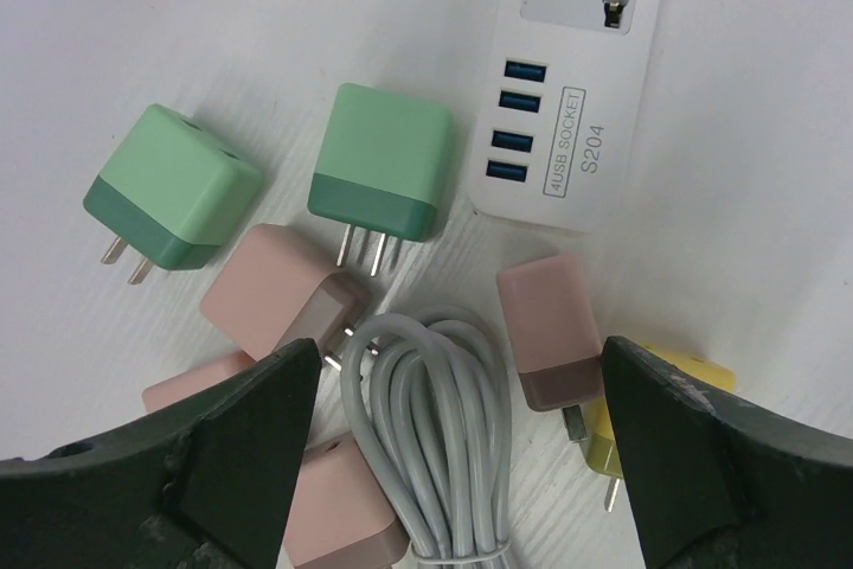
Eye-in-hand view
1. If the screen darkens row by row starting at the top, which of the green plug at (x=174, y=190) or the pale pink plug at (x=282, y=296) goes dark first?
the green plug
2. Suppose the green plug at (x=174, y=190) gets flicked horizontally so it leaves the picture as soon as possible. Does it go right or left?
left
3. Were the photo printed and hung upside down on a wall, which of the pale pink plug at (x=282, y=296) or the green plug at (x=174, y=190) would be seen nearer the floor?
the green plug
